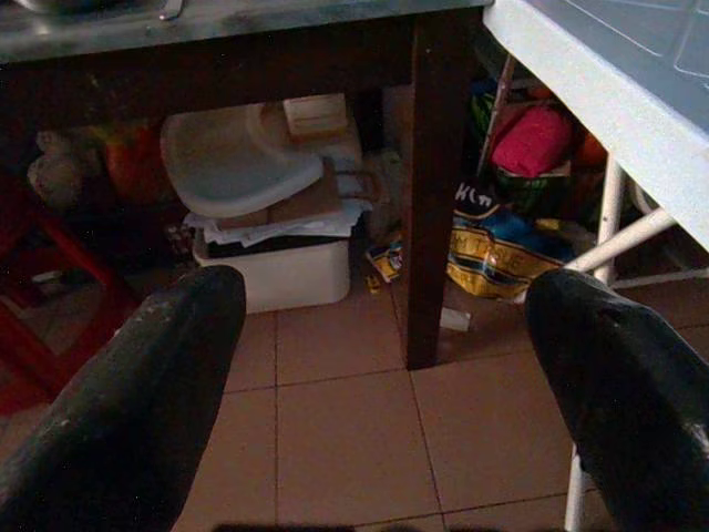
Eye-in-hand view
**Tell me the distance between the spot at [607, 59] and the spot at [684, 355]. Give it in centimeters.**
26.3 cm

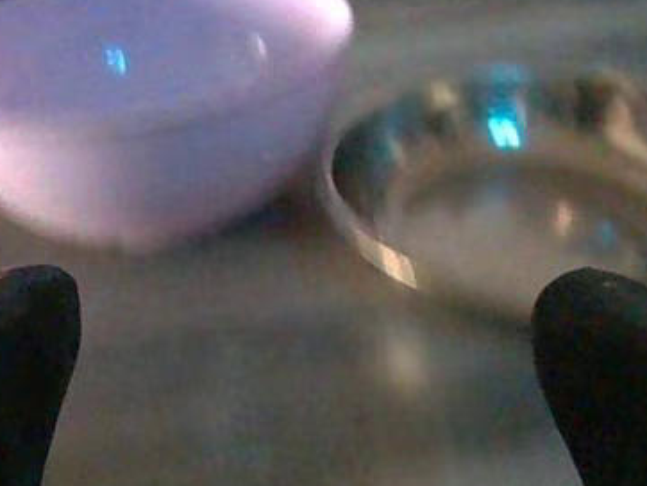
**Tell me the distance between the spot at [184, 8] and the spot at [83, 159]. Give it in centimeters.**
11.4 cm

